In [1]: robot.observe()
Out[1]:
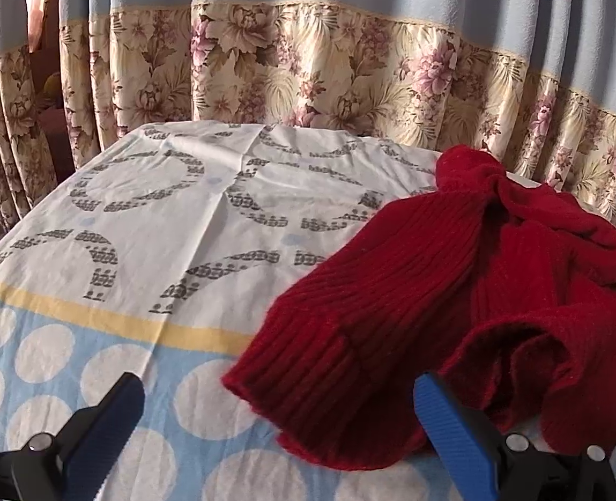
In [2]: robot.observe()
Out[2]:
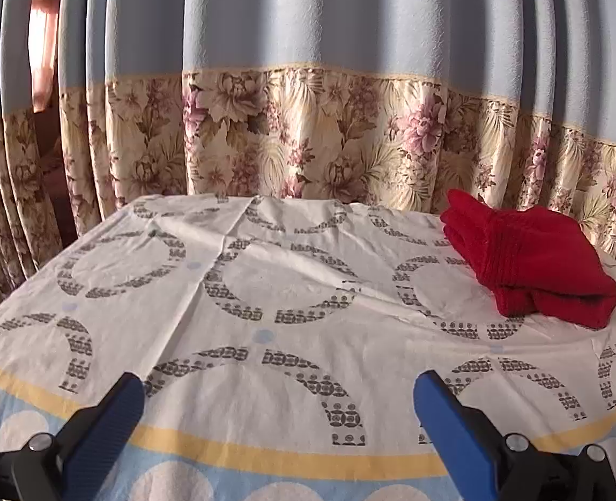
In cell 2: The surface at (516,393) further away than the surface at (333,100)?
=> No.
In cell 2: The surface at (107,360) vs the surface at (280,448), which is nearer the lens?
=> surface at (280,448)
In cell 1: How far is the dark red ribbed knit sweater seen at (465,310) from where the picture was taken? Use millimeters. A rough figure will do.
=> 218
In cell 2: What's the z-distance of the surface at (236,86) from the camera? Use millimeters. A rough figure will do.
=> 666
